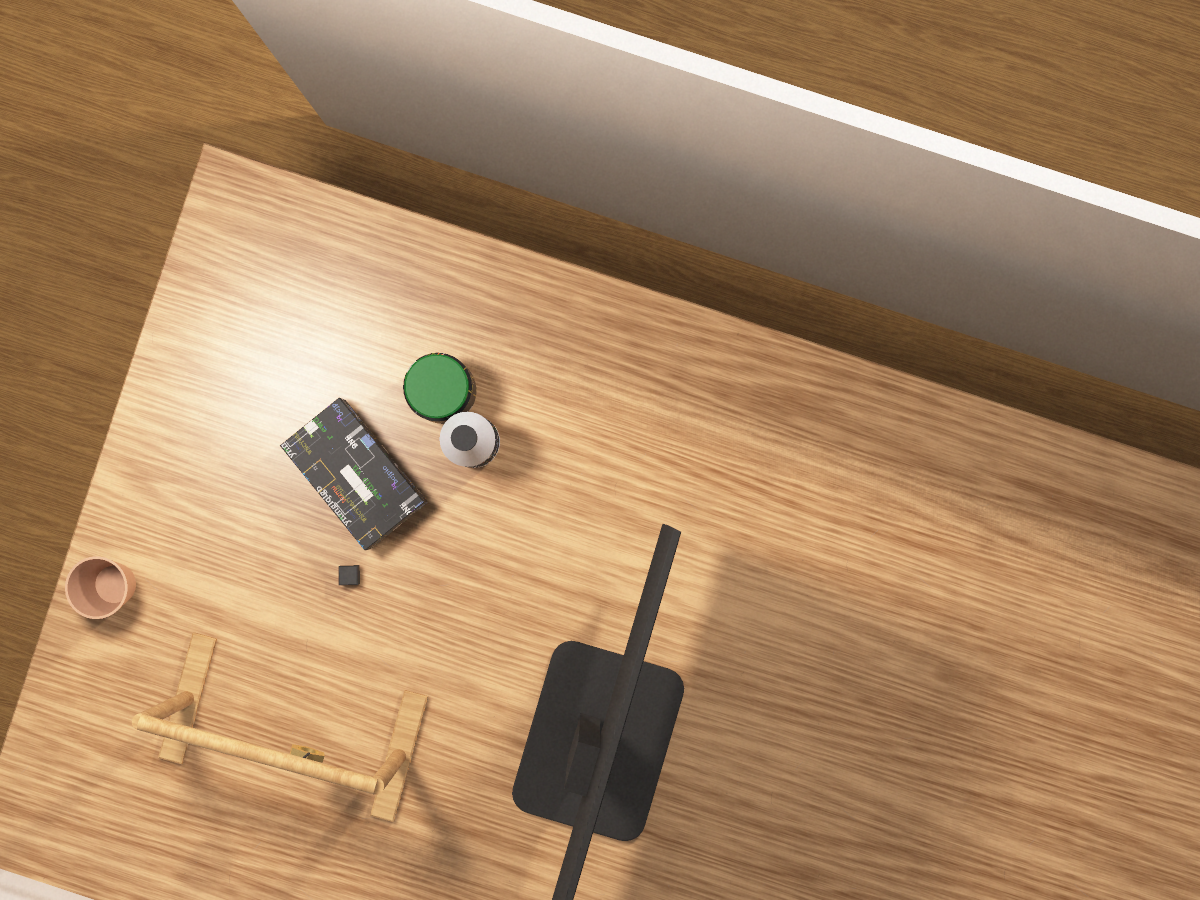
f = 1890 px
Along the camera's viewing axis, the cup at x=99, y=587 is 235 centimetres out.
The distance from the monitor at x=586, y=705 to the jar at x=439, y=387 is 44 centimetres.
In this image, the depth of the jar at x=439, y=387 is roughly 225 centimetres.
The monitor at x=586, y=705 is farther from the camera than pixel x=649, y=61 by 41 centimetres.
The vector from the cube at x=349, y=574 to the cup at x=99, y=587 has a length of 31 centimetres.
